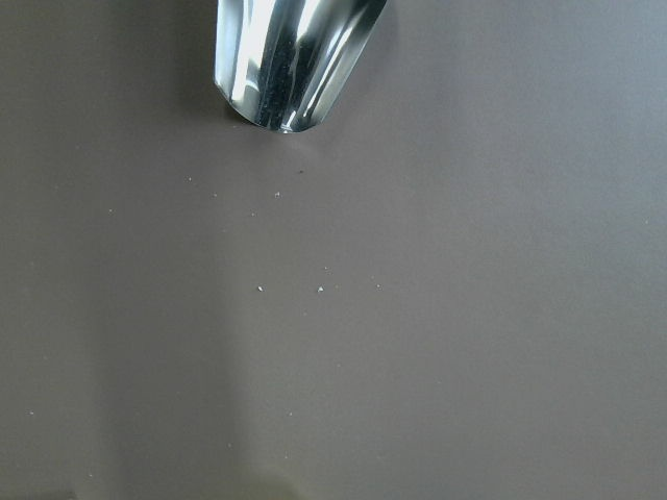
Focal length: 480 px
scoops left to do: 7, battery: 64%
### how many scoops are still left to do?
there are 7 scoops left to do.

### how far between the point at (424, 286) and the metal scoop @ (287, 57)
0.170 meters

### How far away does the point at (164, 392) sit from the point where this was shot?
0.323 meters

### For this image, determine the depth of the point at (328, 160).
0.313 meters

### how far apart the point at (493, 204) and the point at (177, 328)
0.225 meters

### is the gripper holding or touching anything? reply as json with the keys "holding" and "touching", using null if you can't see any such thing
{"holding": null, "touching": null}

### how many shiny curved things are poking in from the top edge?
just one

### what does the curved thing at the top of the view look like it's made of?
it looks like it's made of shiny metal.

